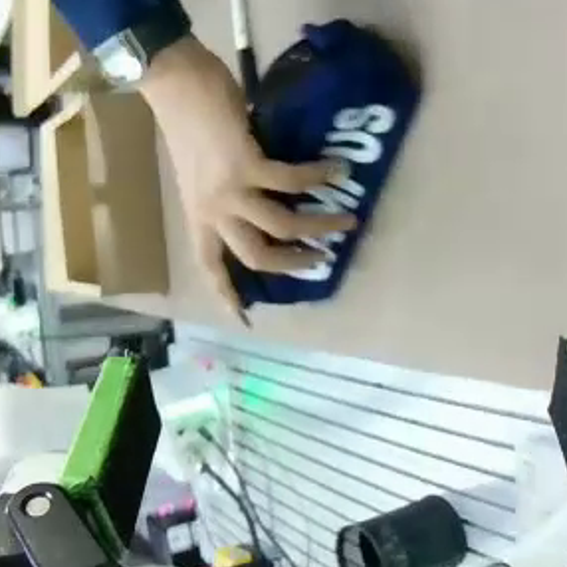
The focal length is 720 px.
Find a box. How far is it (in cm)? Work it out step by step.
Pixel: (100, 161)
Edge pixels: (94, 91), (107, 295)
Span in pixels = √((107 − 94)² + (295 − 91)²) = 204 px
Real span ≈ 23.8 cm
Depth = focal length × real span ÷ span in pixels = 720 × 23.8 ÷ 204 = 84.0 cm
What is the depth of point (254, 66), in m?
0.62
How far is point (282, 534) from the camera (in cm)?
94.0
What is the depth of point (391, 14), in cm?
45.9
